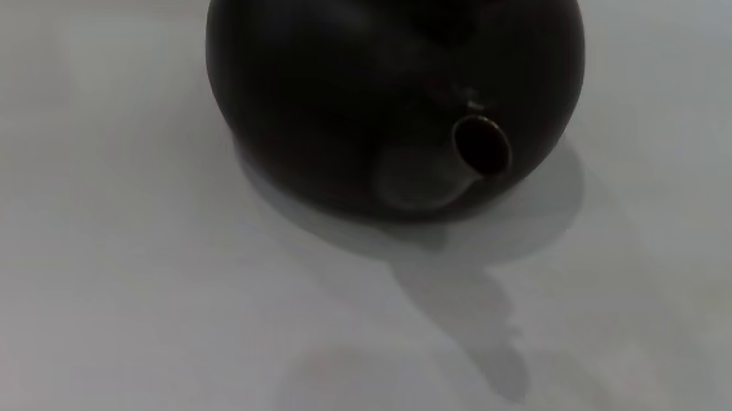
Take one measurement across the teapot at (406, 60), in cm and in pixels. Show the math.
True span ≈ 11.8 cm
Opposite edges: (207, 60), (583, 60)
Apparent span = 583 − 207 = 376 px
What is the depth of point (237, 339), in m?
0.230
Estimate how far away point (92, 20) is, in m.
0.331
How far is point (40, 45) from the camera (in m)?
0.315
